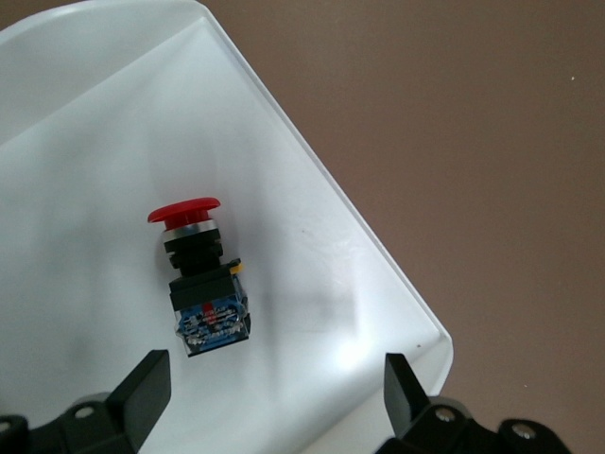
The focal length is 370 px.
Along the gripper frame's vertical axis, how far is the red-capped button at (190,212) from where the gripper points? 2.5 inches up
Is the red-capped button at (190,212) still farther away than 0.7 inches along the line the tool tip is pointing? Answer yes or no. Yes
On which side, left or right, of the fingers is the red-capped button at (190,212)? Left
